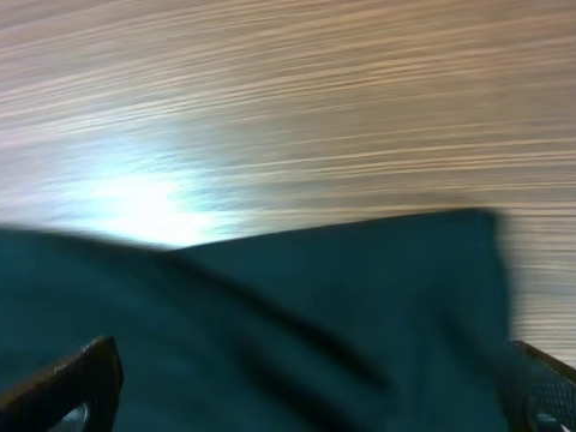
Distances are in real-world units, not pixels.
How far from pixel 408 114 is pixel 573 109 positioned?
70 millimetres

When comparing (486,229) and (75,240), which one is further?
(75,240)

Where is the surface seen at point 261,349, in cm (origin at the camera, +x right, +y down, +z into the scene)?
(-1.4, 7.0, 20.6)

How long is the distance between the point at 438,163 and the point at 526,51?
0.205ft

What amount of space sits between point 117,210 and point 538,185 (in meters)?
0.226

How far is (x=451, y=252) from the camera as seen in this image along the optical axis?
0.174 m

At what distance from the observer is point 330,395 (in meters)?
0.192

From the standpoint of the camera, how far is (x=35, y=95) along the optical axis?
0.875 ft

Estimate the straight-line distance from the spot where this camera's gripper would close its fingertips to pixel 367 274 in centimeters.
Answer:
9.8

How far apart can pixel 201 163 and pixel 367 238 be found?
0.102 meters

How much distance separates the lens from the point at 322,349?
194 millimetres

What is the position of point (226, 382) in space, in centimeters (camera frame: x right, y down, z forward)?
(-3.3, 8.9, 21.2)

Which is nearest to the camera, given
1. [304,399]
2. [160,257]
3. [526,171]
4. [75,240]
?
[526,171]

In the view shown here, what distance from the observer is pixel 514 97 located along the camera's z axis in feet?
0.546

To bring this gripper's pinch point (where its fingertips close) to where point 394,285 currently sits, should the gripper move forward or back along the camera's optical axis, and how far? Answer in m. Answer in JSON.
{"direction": "forward", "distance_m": 0.088}

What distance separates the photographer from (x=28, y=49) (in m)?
0.270

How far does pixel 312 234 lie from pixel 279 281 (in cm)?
3.0

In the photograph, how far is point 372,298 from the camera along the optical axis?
0.185 meters

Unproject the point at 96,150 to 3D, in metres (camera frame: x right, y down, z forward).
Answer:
(-0.117, -0.040, 0.248)

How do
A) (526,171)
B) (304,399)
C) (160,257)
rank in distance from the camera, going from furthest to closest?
(160,257)
(304,399)
(526,171)

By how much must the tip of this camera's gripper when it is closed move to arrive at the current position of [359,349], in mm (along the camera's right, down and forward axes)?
(28, 31, 93)

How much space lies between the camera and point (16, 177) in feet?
0.887

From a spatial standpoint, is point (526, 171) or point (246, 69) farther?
point (246, 69)

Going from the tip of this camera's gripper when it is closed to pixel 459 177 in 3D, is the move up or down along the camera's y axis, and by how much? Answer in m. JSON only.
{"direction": "up", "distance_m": 0.053}

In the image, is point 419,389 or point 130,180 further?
point 130,180

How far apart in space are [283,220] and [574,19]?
160mm

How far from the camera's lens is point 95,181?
247 mm
